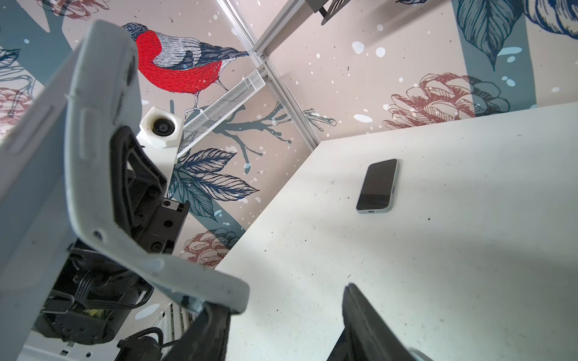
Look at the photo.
Which has more distance from the camera: the spot at pixel x=255, y=331 or the spot seen at x=219, y=289?
the spot at pixel x=255, y=331
Say the depth of the spot at pixel x=263, y=344. [inches]
14.3 inches
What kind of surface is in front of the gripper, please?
A plain white tabletop
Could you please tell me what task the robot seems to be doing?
Possibly reaching for the phone-like device
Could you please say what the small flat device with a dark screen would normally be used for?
Probably calls, messages and apps
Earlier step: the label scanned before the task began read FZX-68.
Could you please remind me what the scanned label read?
FZX-68
